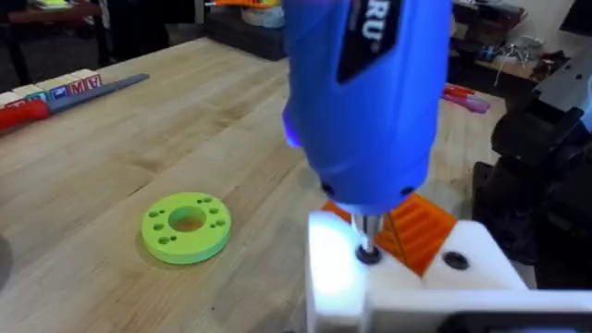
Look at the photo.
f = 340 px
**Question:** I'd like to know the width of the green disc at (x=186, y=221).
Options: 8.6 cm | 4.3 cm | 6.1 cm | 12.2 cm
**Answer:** 8.6 cm

